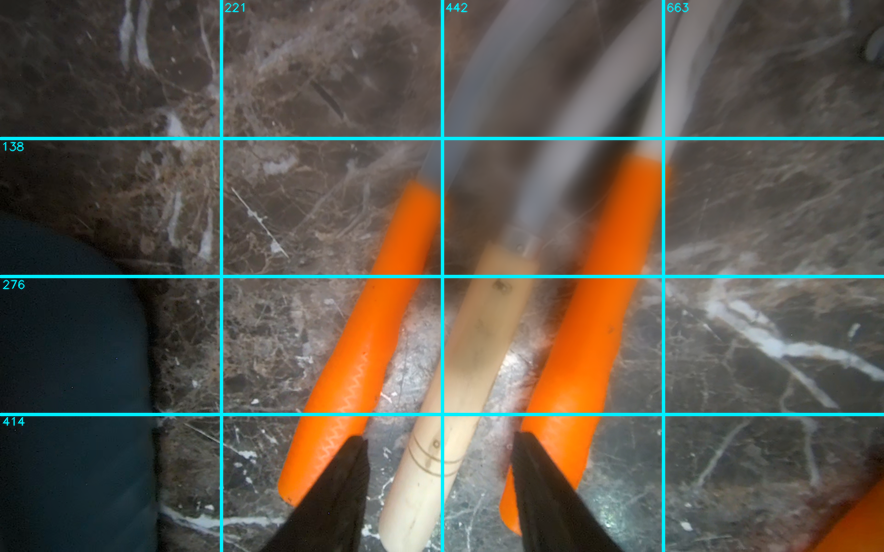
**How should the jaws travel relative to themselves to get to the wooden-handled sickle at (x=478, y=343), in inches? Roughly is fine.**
right 0; up 1; forward 1

